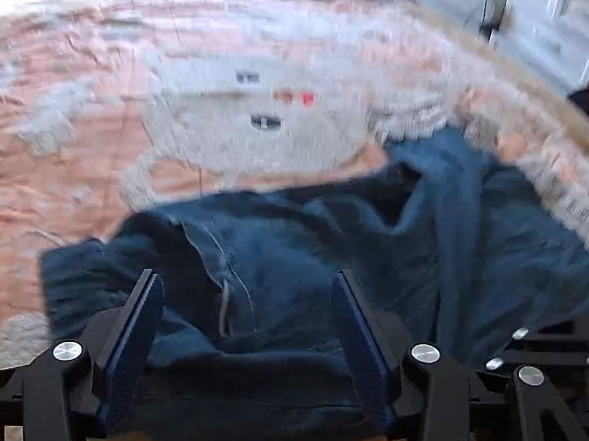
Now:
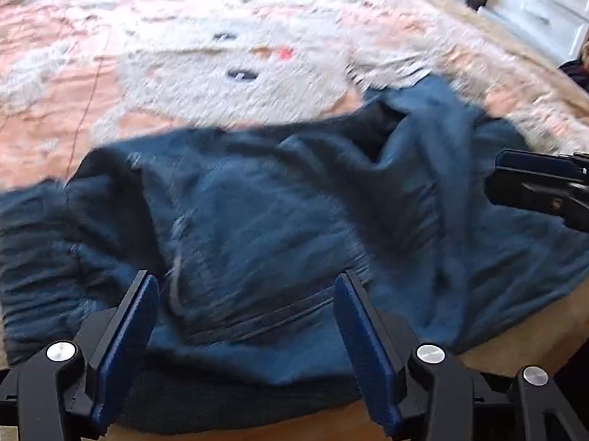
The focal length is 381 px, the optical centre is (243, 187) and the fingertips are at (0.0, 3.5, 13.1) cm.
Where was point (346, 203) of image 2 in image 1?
[365, 265]
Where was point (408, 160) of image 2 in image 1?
[423, 222]
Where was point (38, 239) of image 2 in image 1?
[83, 289]
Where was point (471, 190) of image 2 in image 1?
[480, 243]
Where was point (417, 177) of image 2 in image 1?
[430, 238]
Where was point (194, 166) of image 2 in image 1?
[228, 223]
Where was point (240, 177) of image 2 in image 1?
[270, 237]
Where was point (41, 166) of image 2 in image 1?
[74, 214]
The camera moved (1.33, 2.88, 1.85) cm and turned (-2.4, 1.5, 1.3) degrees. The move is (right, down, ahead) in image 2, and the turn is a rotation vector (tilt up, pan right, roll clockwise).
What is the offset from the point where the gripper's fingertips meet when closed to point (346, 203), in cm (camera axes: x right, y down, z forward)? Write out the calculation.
In image 1: (365, 265)
Lens distortion: too large to triangulate
Estimated depth ≈ 22.4 cm
Right of the camera ≈ 6.2 cm
Down from the camera ≈ 1.0 cm
Offset = (right, down, depth) - fingertips = (6.2, 1.0, 22.4) - (0.0, 3.5, 13.1) = (6.2, -2.5, 9.3) cm
Between the fingers? no
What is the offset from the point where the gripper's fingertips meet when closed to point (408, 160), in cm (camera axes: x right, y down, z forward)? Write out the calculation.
In image 1: (423, 222)
Lens distortion: too large to triangulate
Estimated depth ≈ 23.1 cm
Right of the camera ≈ 10.7 cm
Down from the camera ≈ -1.7 cm
Offset = (right, down, depth) - fingertips = (10.7, -1.7, 23.1) - (0.0, 3.5, 13.1) = (10.7, -5.2, 10.0) cm
Between the fingers? no
